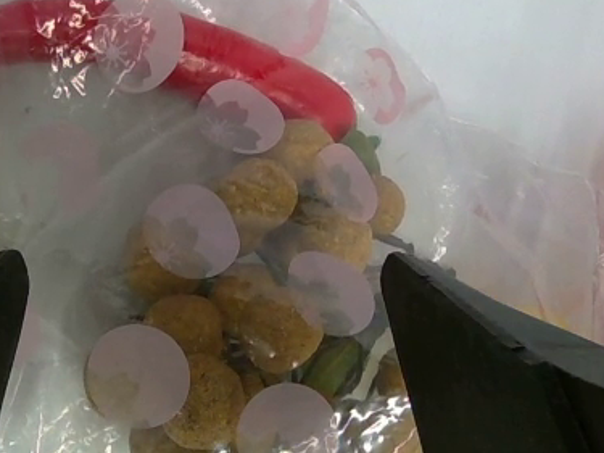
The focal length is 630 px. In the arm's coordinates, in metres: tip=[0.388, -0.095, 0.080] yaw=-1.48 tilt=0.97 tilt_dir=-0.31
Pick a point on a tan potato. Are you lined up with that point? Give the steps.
Tan potato: pixel (187, 318)
Going straight down, the gripper lands at: (180, 265)
Offset right in the picture ~ 0.000 m
Offset up in the picture ~ -0.013 m
Picture right, in the arm's axes = (cos(yaw), sin(yaw)) = (cos(-1.48), sin(-1.48)) = (0.091, -0.996)
Picture up, in the arm's axes = (-sin(yaw), cos(yaw)) = (0.996, 0.091)
Move = offset right * picture right + offset up * picture up = 0.000 * (0.091, -0.996) + (-0.013) * (0.996, 0.091) = (-0.013, -0.001) m
Goal = tip + move = (0.388, -0.095) + (-0.013, -0.001) = (0.375, -0.096) m
Length of the move = sqrt((-0.013)**2 + (-0.001)**2) = 0.013 m
Lined up (within 0.02 m)? 0.013 < 0.02, so yes
